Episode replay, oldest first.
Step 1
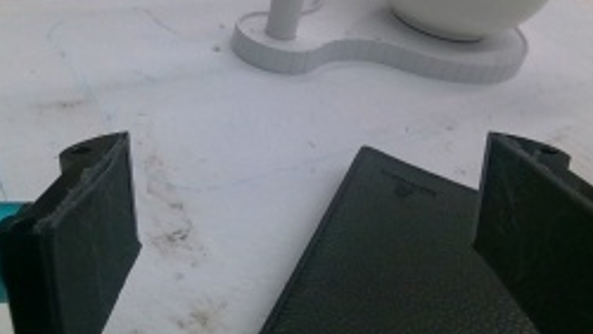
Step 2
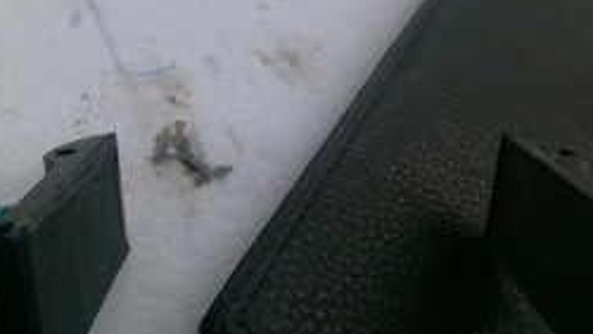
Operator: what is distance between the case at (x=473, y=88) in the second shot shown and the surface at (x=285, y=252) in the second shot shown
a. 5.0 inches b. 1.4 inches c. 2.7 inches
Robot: c.
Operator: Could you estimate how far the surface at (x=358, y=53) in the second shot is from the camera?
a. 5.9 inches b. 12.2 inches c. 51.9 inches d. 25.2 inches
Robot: a.
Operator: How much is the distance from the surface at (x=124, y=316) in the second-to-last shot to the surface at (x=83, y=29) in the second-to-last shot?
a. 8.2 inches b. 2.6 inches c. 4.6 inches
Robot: a.
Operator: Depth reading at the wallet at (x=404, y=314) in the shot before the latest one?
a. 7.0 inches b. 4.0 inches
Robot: a.
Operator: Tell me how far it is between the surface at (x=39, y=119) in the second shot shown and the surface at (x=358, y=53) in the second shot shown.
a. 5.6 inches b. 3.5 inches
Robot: b.
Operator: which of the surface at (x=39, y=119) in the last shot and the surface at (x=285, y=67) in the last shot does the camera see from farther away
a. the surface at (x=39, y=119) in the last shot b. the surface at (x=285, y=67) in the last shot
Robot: b.
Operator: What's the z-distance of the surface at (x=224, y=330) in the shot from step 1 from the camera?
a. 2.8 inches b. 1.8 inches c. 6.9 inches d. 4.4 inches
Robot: c.
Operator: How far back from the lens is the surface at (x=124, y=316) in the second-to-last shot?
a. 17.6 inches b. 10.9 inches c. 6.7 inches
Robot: c.
